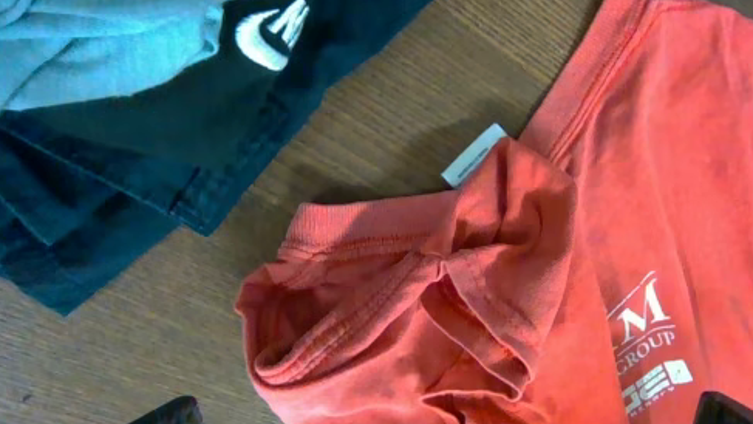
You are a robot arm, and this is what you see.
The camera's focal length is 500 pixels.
Prompt: To nudge the white chest logo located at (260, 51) with the gripper, which way should the gripper head, right or left, from the camera's view?
[A] left
[B] right
Response: A

Prompt: If x were measured rightward from the left edge, which of the white chest logo and the image centre would have the higher x, the centre or the object?
[A] the object
[B] the centre
Response: B

